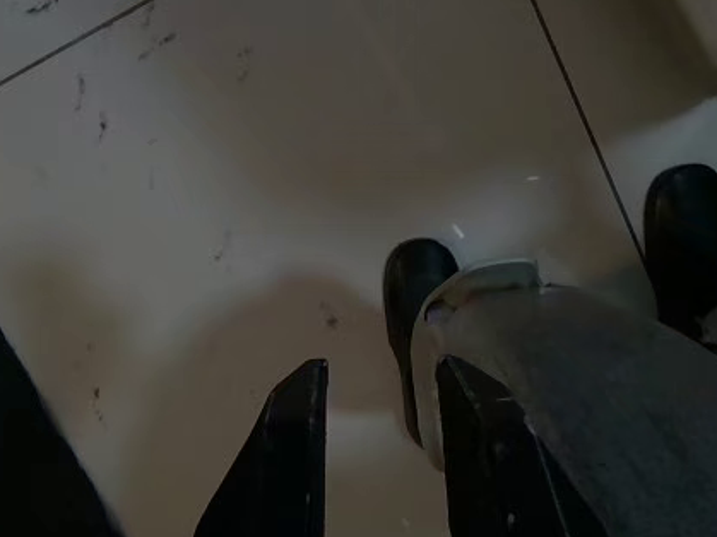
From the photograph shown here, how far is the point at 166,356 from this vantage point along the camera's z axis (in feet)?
2.119

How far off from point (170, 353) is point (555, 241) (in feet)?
1.211

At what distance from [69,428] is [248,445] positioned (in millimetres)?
632

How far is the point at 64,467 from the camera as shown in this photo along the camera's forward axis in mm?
649

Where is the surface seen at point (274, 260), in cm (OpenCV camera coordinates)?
(-7.8, -0.7, 64.2)

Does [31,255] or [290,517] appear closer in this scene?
[290,517]

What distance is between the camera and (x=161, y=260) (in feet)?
2.100

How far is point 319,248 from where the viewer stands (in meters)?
0.641

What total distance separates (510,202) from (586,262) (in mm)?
90

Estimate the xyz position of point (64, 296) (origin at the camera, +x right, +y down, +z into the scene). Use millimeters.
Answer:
(-275, 26, 641)

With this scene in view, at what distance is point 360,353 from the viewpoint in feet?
2.125

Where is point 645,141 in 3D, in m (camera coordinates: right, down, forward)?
(0.255, -0.113, 0.633)

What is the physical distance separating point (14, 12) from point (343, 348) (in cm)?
42.4

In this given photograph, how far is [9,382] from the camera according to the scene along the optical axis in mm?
641

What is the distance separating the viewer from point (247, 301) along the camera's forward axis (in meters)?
0.645

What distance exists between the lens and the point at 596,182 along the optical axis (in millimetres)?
639

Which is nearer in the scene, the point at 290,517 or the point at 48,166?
the point at 290,517

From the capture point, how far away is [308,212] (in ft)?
2.092

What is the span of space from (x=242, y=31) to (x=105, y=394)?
0.356 meters

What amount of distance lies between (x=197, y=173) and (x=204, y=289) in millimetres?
106
